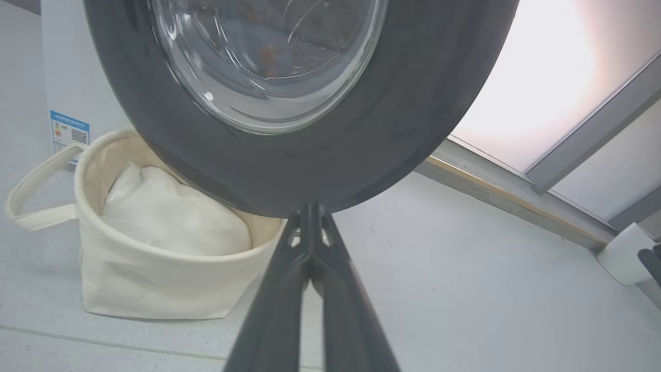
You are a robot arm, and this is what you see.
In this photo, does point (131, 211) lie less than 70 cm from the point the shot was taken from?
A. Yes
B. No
A
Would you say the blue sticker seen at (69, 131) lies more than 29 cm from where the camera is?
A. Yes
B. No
A
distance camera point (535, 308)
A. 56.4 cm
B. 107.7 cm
B
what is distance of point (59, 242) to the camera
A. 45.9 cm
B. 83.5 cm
A
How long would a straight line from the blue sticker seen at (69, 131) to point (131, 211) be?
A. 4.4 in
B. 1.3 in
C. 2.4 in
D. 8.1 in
D
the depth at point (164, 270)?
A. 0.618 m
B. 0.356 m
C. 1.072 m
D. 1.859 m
B
